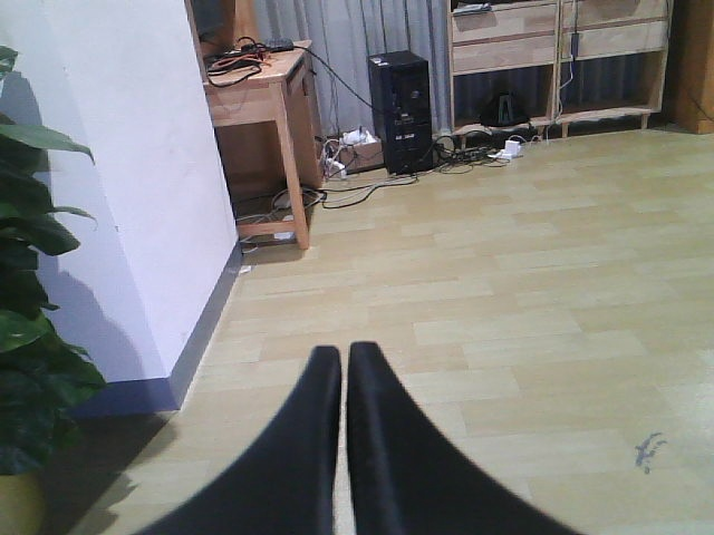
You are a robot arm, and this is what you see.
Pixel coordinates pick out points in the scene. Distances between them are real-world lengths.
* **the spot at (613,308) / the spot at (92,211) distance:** 5 feet
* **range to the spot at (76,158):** 4 feet
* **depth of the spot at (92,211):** 4 feet
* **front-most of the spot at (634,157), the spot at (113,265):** The spot at (113,265)
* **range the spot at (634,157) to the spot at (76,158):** 9 feet
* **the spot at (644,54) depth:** 11 feet
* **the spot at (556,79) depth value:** 10 feet
